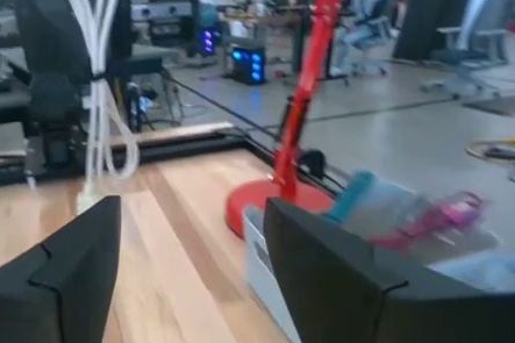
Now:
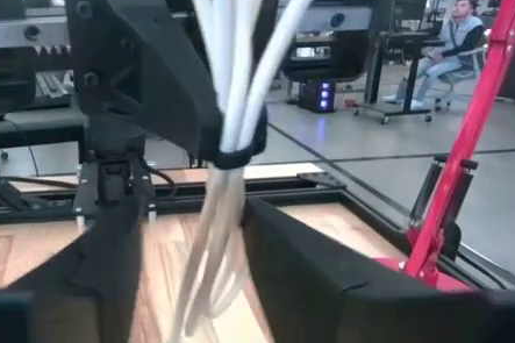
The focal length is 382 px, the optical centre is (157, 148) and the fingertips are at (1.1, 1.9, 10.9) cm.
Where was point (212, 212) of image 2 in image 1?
[97, 117]
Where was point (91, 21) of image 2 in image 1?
[30, 19]
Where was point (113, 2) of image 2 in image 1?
[42, 9]
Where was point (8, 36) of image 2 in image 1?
out of view
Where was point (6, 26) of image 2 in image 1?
out of view
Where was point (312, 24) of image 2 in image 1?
[157, 12]
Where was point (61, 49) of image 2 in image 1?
[13, 35]
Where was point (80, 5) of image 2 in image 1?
[24, 11]
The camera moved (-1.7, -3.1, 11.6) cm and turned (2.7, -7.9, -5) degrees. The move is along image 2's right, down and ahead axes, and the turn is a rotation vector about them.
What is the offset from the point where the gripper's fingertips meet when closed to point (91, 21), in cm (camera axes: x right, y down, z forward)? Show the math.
Match in image 1: (30, 19)
Lens distortion: small, but the point shifts too little to triangulate reliably
Estimated depth ~ 12.6 cm
Right of the camera = (x - centre x) * depth / focal length = (91 - 157) * 12.6 / 382 = -2.2 cm
Down from the camera = (y - centre y) * depth / focal length = (21 - 148) * 12.6 / 382 = -4.2 cm
Offset = (right, down, depth) - fingertips = (-2.2, -4.2, 12.6) - (1.1, 1.9, 10.9) = (-3.3, -6.1, 1.7) cm
Would closing now pinch that exact spot? no
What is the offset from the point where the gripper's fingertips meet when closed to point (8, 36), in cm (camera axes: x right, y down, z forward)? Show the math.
Match in image 1: out of view, so can't triangulate
Estimated depth ~ 14.2 cm
Right of the camera = (x - centre x) * depth / focal length = (8 - 157) * 14.2 / 382 = -5.5 cm
Down from the camera = (y - centre y) * depth / focal length = (36 - 148) * 14.2 / 382 = -4.2 cm
Offset = (right, down, depth) - fingertips = (-5.5, -4.2, 14.2) - (1.1, 1.9, 10.9) = (-6.6, -6.1, 3.3) cm
Would closing now pinch that exact spot? no
